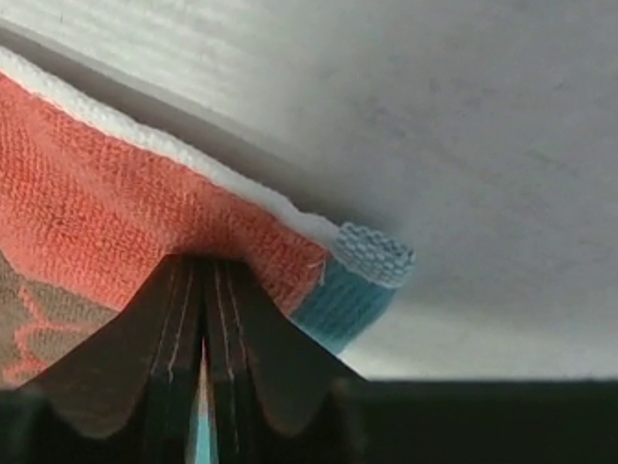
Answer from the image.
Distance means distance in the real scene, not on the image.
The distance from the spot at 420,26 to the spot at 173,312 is 2 in.
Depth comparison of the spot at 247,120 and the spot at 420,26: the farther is the spot at 247,120.
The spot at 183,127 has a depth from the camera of 5 in.
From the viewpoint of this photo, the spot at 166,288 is 5 in away.
